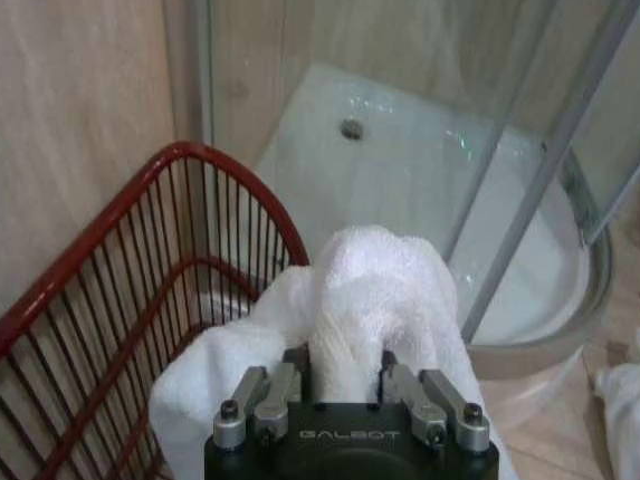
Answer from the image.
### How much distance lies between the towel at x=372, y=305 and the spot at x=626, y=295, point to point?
121.7 cm

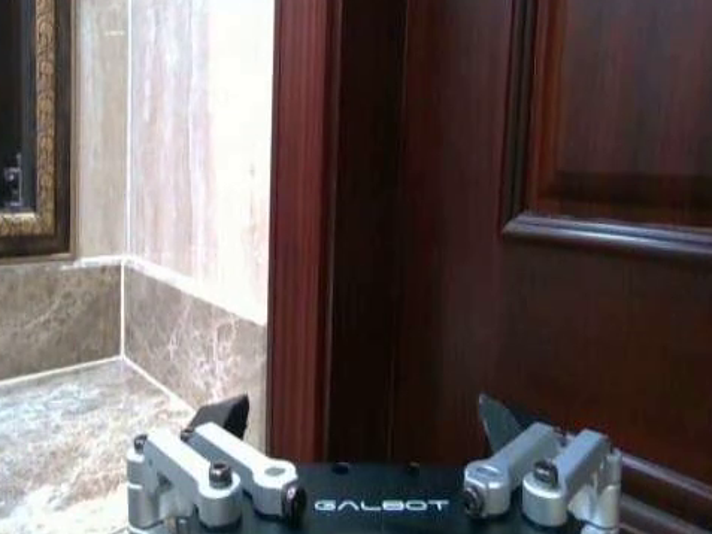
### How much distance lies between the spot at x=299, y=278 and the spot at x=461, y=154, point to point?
18.7 cm

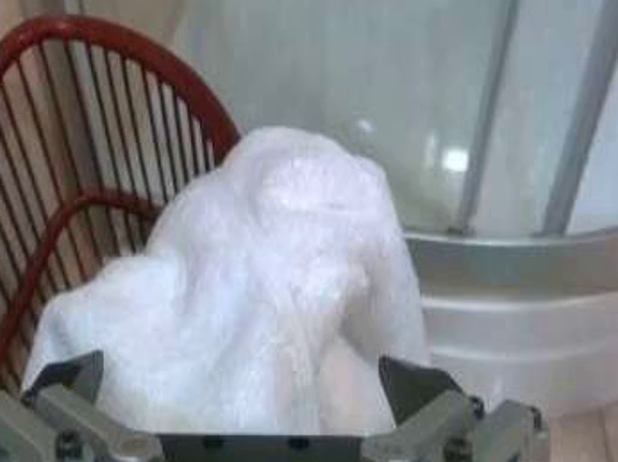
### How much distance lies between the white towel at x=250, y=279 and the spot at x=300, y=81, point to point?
35.1 cm

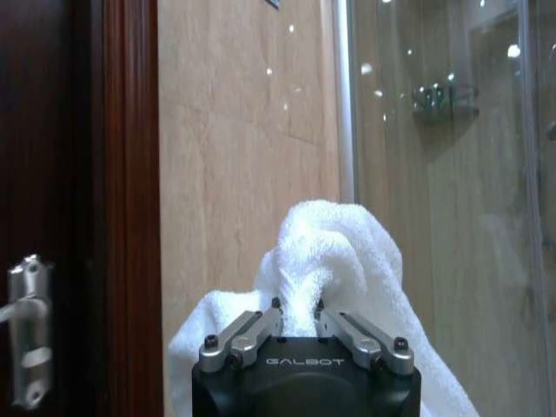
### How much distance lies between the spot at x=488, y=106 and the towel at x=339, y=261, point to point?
58.1 cm

